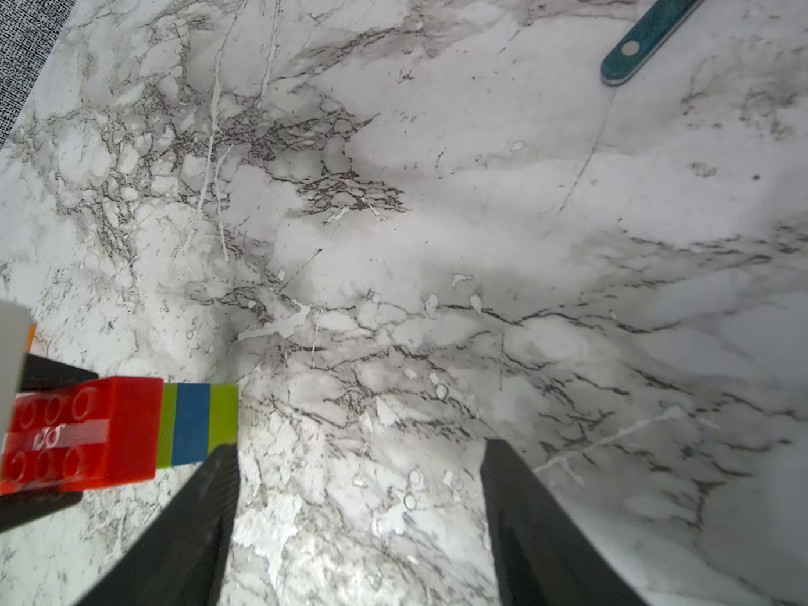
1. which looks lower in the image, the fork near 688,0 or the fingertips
The fingertips.
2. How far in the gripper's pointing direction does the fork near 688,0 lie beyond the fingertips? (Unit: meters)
~0.11 meters.
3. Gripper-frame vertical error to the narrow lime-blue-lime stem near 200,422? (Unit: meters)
Down 0.06 meters.
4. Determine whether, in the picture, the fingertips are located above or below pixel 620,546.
Above.
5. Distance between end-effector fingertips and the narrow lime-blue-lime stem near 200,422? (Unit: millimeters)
~113 millimeters.
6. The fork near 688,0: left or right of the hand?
Right.
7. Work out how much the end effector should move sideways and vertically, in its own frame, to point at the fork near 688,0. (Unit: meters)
Right 0.13 meters; up 0.10 meters.
